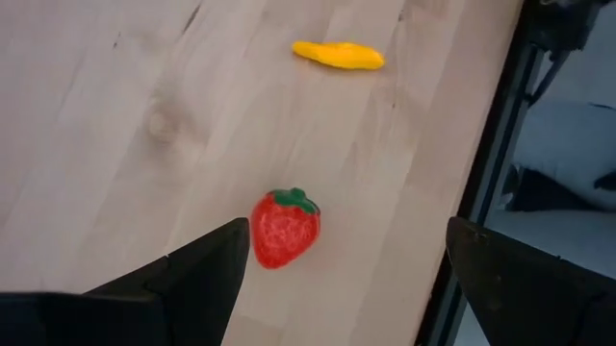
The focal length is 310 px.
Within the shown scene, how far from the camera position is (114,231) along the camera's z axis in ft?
0.640

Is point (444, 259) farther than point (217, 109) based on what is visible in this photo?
No

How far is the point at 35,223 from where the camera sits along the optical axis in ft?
0.623

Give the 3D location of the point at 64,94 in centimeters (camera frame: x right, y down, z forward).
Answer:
(-15.5, -5.2, 19.4)

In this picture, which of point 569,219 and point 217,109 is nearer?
point 217,109

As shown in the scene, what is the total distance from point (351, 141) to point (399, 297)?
0.371ft

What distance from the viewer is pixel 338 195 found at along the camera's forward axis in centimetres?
21.2

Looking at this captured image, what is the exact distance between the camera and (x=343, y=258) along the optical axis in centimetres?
21.1

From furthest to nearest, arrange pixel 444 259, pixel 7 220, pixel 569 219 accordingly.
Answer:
1. pixel 569 219
2. pixel 7 220
3. pixel 444 259

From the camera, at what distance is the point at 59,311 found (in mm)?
36

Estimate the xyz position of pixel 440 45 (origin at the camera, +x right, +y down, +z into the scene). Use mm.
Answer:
(94, -95, 225)

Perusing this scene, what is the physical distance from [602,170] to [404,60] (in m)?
0.174

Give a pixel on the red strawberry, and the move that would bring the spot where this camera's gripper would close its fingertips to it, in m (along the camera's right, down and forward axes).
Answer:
[284, 228], offset (-0.025, 0.010, 0.064)

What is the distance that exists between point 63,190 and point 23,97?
0.205 feet

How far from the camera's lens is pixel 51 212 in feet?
0.627

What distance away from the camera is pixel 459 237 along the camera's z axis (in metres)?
0.088

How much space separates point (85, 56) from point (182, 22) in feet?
0.211

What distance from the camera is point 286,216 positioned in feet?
0.577
